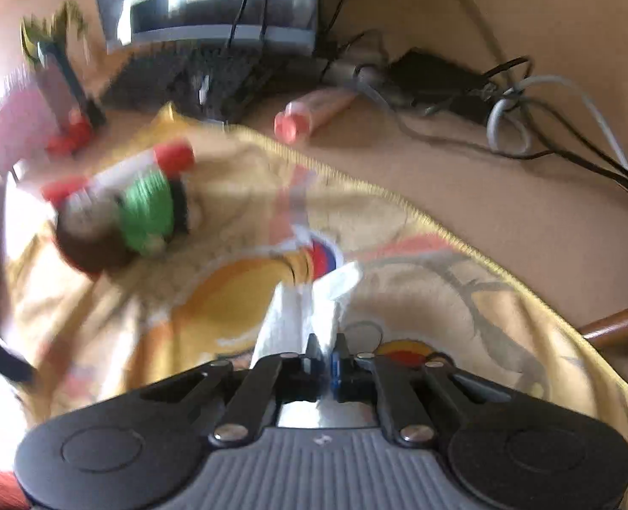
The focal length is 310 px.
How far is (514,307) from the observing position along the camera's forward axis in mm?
165

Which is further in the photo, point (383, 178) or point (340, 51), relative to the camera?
point (340, 51)

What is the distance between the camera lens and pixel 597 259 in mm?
171

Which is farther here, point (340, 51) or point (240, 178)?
point (340, 51)

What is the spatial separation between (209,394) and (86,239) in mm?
185

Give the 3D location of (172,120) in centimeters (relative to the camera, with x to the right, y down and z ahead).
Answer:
(-17.0, -16.2, 32.9)

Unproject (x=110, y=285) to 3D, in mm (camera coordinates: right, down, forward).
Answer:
(-161, 23, 214)

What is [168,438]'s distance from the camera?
0.050m

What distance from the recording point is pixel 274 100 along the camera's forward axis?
1.095 feet

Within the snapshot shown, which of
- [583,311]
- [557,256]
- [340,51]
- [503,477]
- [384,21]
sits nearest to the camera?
[503,477]

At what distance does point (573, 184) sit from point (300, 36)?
272mm

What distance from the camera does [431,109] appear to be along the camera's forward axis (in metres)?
0.276

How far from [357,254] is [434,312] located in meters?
0.061

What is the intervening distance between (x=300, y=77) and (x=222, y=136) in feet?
0.426

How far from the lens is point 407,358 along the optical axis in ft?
0.527

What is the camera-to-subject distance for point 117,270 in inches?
8.71

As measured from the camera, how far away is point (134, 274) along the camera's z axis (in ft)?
0.714
